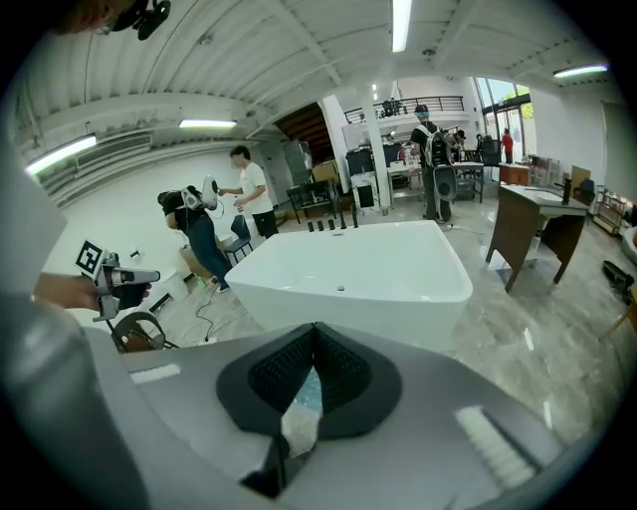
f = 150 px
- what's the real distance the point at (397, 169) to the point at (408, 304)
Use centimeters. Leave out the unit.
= 305.5
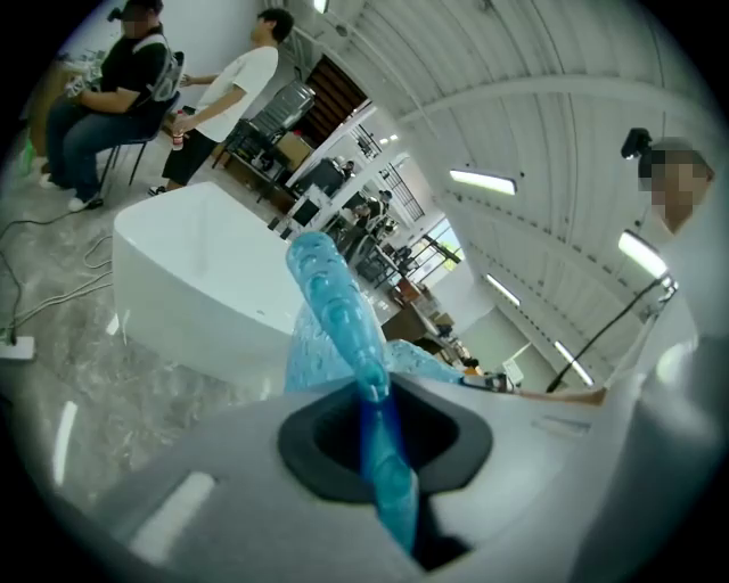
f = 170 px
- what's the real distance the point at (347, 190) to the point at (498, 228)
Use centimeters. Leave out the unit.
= 316.6
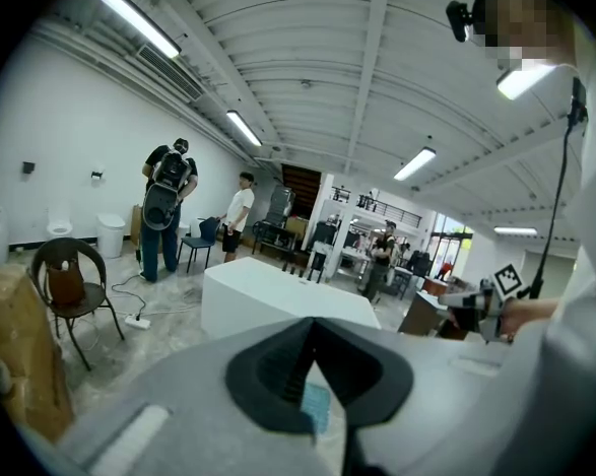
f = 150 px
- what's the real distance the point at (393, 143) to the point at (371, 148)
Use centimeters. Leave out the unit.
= 51.7
